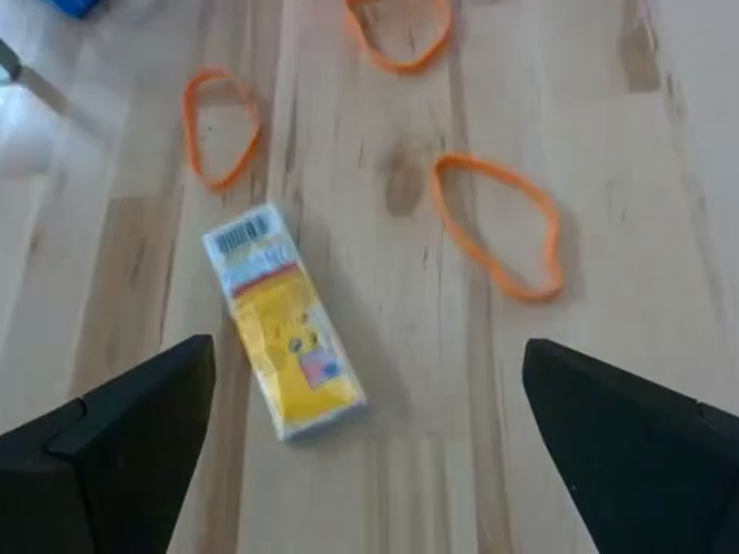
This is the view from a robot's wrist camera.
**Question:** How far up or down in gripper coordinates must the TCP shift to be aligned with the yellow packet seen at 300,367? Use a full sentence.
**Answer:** The TCP, moving up or down in the gripper frame to center on the yellow packet seen at 300,367, needs to go 4.0 centimetres down.

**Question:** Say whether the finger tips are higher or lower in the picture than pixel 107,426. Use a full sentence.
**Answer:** In the picture, the finger tips appear higher than pixel 107,426.

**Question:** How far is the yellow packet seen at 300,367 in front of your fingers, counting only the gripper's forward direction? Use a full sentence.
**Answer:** Moving straight along its axis, the tool tip reaches the level of the yellow packet seen at 300,367 after 7.2 centimetres.

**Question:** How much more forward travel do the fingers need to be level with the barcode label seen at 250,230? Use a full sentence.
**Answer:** The barcode label seen at 250,230 lies ahead of the gripper tips, along the gripper axis, by 11.5 centimetres.

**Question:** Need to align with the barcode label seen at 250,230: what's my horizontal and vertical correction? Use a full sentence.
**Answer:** The horizontal and vertical correction to target the barcode label seen at 250,230 is 4.2 centimetres to the left and 0.2 centimetres up.

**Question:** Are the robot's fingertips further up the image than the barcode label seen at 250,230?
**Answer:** No.

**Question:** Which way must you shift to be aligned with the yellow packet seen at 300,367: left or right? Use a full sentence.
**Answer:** Relative to my fingers, the yellow packet seen at 300,367 is on my left.

